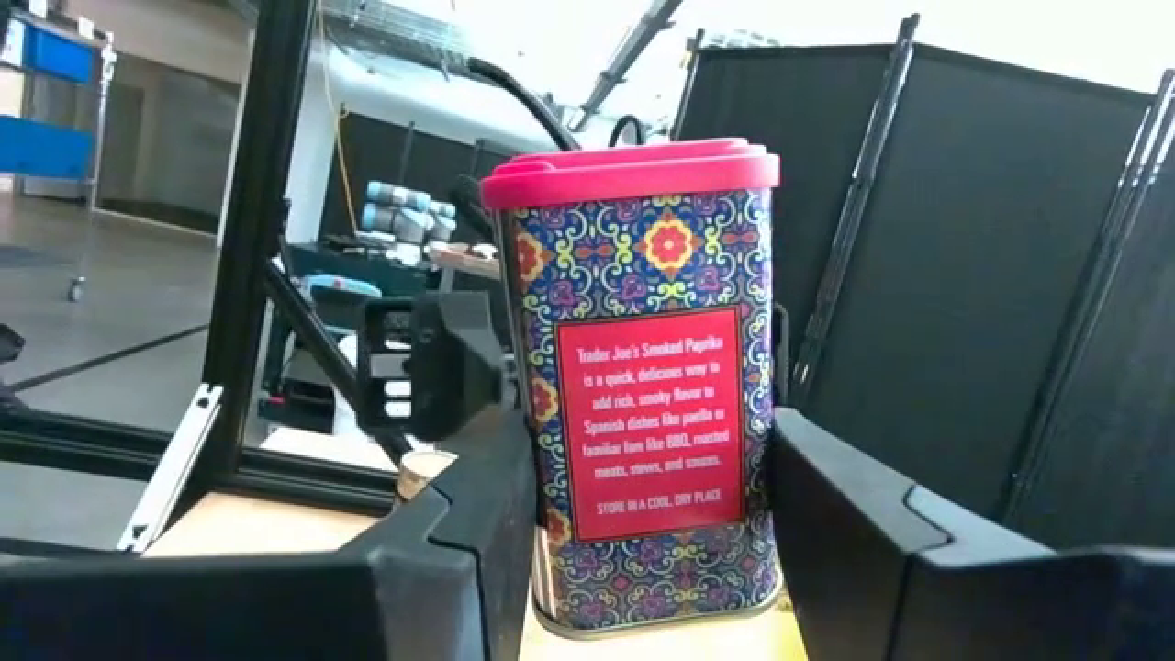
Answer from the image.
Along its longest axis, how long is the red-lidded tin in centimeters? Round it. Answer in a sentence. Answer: The real-world length of the red-lidded tin comes to approximately 8 centimetres.
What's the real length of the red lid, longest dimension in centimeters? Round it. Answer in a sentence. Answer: Judging from the image, the red lid is about 5 centimetres long.
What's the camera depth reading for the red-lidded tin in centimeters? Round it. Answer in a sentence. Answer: In this image, the depth of the red-lidded tin is roughly 9 centimetres.
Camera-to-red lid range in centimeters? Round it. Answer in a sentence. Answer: The range from the camera to the red lid is 9 centimetres.
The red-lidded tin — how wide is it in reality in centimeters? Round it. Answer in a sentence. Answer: Measured across, the red-lidded tin comes to 4 centimetres.
